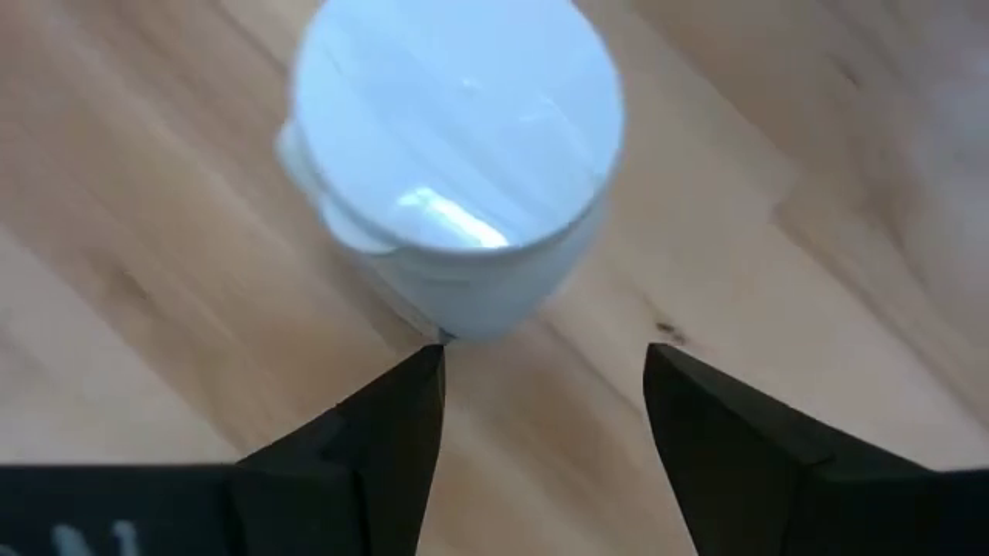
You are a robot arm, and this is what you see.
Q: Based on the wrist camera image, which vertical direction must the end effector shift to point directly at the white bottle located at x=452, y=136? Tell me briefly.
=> Up, toward the white bottle located at x=452, y=136.
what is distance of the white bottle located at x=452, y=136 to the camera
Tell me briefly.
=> Approximately 3 inches.
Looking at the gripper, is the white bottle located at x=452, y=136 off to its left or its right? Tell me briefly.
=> Looks like left.
